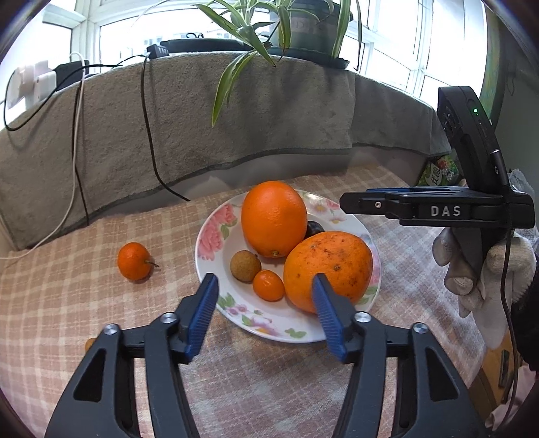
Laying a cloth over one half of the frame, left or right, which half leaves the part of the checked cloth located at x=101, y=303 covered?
left
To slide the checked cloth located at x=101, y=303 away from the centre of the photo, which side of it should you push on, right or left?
right
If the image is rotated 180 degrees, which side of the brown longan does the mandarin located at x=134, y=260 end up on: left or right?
right
